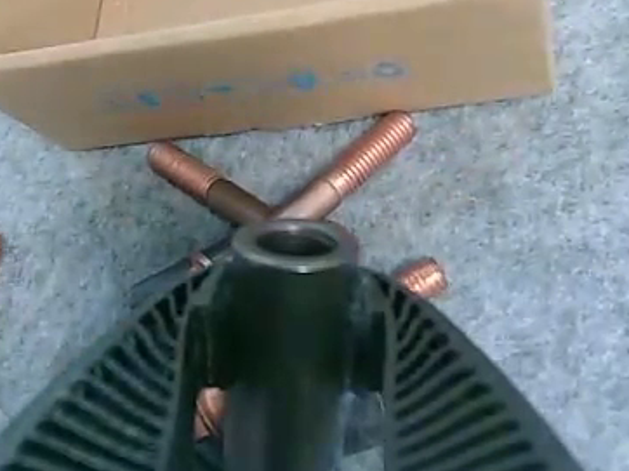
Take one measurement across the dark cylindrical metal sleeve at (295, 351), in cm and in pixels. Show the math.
True size ≈ 1.8 cm
Edge pixels: (230, 351), (351, 351)
Apparent size = 351 - 230 = 121 px
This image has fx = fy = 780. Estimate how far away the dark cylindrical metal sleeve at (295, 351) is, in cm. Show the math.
Depth = focal length × true size / apparent size = 780 × 1.8 / 121 = 11.6 cm
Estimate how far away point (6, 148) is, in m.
0.265
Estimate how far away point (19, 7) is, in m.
0.235
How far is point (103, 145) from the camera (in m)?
0.245
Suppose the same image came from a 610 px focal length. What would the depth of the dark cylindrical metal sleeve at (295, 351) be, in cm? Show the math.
Depth = focal length × true size / apparent size = 610 × 1.8 / 121 = 9.1 cm
